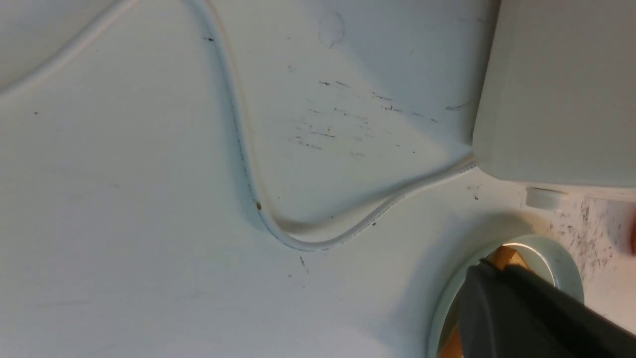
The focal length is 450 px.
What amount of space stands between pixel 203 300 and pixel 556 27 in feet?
0.936

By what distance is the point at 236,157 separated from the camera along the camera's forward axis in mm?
278

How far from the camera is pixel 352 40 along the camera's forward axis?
1.002ft

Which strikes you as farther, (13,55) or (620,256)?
(620,256)

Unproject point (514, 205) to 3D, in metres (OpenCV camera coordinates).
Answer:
(0.172, 0.018, 0.400)

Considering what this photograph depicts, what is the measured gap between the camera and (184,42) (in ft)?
0.841

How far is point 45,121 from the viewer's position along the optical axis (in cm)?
23.1

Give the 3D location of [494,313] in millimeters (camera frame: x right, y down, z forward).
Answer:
(36, 27, 93)

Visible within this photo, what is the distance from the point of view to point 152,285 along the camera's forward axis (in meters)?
0.265

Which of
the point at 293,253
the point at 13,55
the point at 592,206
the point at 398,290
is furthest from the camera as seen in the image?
the point at 592,206

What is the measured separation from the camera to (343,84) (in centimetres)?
30.7

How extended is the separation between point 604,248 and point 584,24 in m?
0.291

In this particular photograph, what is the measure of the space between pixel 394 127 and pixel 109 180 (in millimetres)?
194

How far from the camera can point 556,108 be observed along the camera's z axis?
286 mm

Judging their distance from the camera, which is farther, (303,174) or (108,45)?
(303,174)

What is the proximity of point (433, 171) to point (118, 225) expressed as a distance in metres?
0.228

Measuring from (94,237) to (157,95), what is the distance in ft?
0.282

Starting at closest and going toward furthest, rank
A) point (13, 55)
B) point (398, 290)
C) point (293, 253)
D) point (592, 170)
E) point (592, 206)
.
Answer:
point (13, 55)
point (592, 170)
point (293, 253)
point (398, 290)
point (592, 206)

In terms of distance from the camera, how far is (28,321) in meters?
0.238

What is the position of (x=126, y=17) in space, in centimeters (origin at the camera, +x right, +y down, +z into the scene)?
(-10.4, -9.0, 24.2)

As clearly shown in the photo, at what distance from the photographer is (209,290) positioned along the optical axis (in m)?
0.281

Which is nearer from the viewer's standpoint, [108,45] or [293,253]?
[108,45]

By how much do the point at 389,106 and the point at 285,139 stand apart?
85 millimetres
